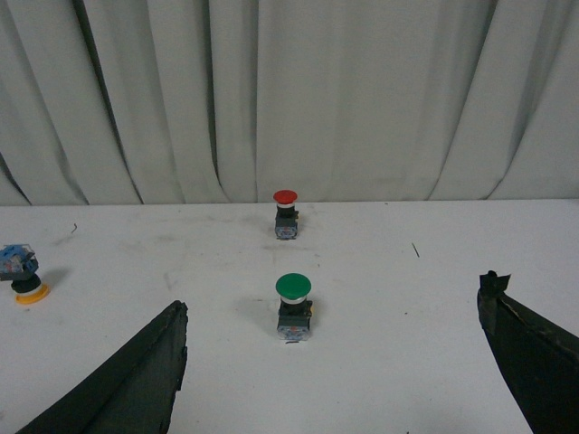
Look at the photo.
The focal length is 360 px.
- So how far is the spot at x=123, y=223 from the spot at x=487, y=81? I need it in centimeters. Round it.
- About 65 centimeters, straight-line.
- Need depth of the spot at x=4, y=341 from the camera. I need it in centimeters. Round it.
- About 43 centimeters.
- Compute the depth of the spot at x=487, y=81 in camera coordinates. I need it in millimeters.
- It's about 549 millimeters away.
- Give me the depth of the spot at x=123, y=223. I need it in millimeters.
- Roughly 654 millimeters.
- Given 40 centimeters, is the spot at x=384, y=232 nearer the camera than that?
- No
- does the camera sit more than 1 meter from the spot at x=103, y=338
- No
